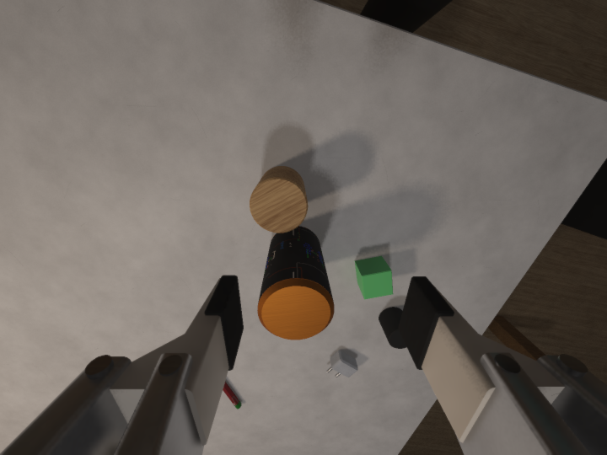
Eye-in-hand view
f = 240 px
I need to know: is the spot at (583, 2) over 60 cm from the camera? (Y/N) -> Y.
Along the viewing direction, how far away is the can @ (295, 286) in cm? -> 18.8 cm.
The charger @ (343, 364) — depth in cm? -> 36.9 cm.
Compute the depth of the pencil @ (232, 396) in camera coordinates. Give it in cm. -> 40.6 cm.
From this vantage point, how far off is the cylinder @ (279, 200) in cm? -> 21.2 cm.
How far away does the cube @ (373, 277) sit from the point where this was shot in cm? -> 29.0 cm.
Please report the distance between the lens and the spot at (341, 255). Give it in cm. -> 31.9 cm.
